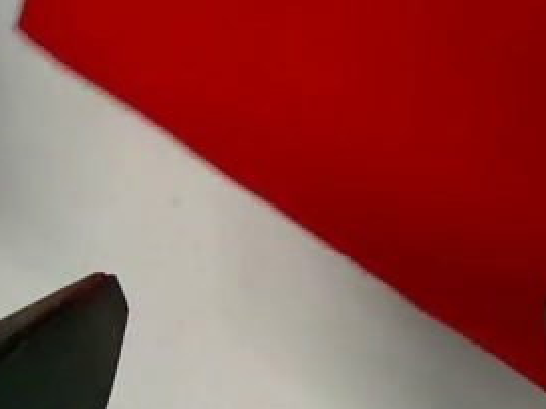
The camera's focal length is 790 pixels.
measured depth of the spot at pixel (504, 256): 0.239 m
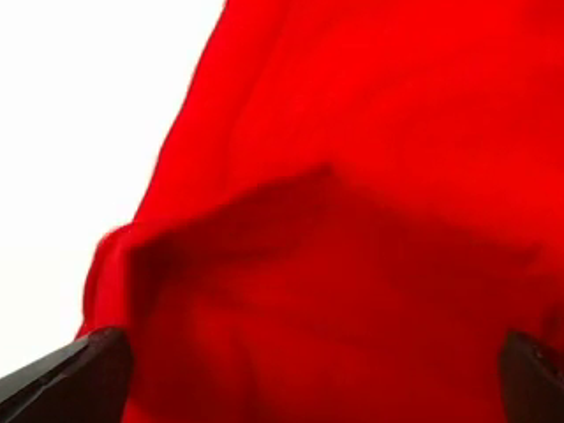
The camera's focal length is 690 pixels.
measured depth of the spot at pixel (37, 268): 0.215 m
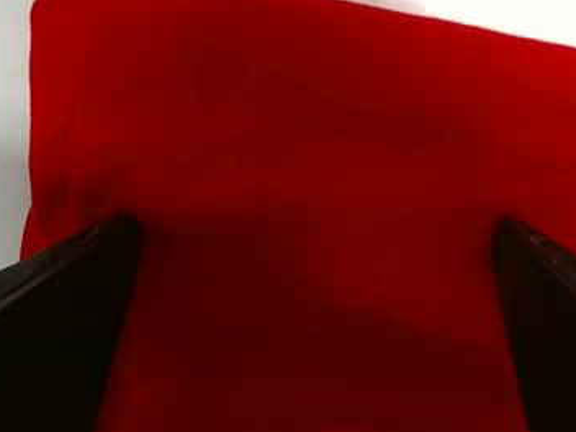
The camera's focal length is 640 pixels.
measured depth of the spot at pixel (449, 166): 0.143 m
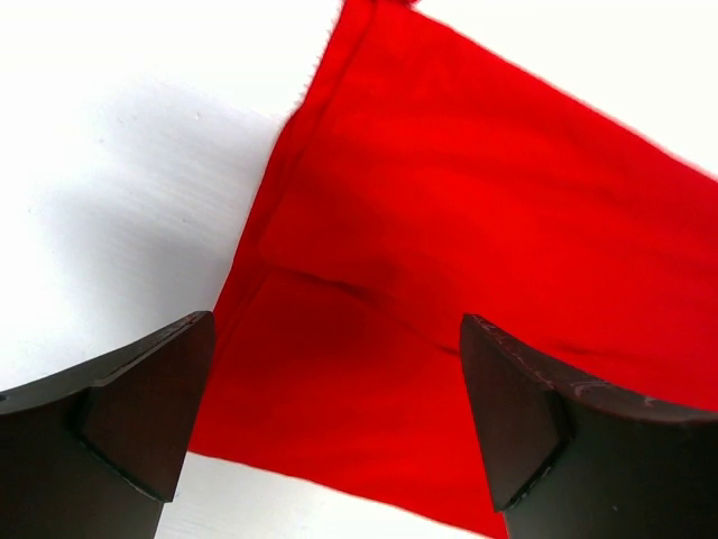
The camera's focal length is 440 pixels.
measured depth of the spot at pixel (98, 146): 0.184 m
